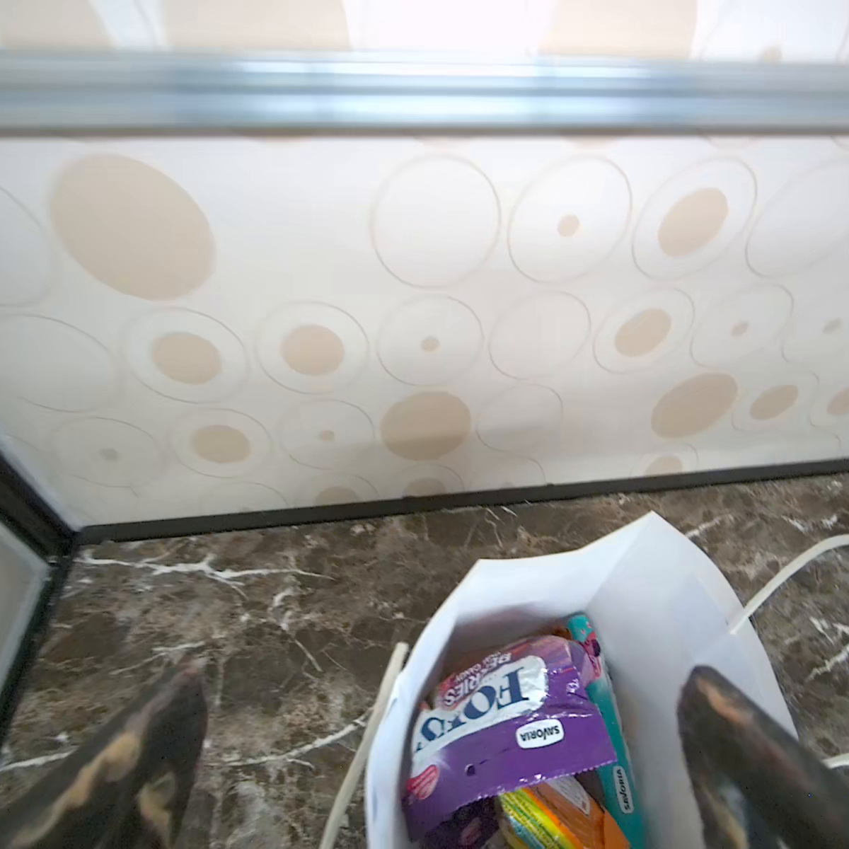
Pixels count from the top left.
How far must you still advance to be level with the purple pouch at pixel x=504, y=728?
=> 90 mm forward.
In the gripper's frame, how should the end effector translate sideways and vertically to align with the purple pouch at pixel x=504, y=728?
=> It's 32 mm right and 155 mm down in the gripper's frame.
